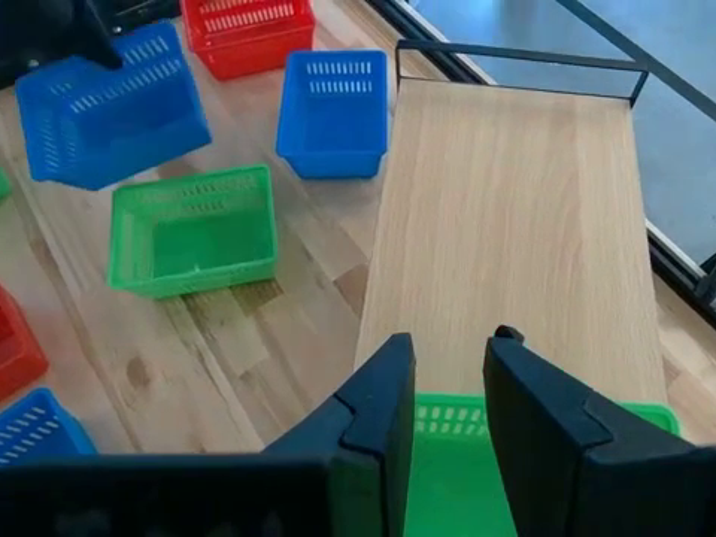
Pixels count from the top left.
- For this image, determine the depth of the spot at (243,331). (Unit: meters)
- 0.482 m
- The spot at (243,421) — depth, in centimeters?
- 44.3 cm
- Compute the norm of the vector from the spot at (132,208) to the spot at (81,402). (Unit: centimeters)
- 18.8 cm
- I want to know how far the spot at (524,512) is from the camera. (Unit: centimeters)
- 7.9 cm
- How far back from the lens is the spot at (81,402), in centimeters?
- 46.4 cm
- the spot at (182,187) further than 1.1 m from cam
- No
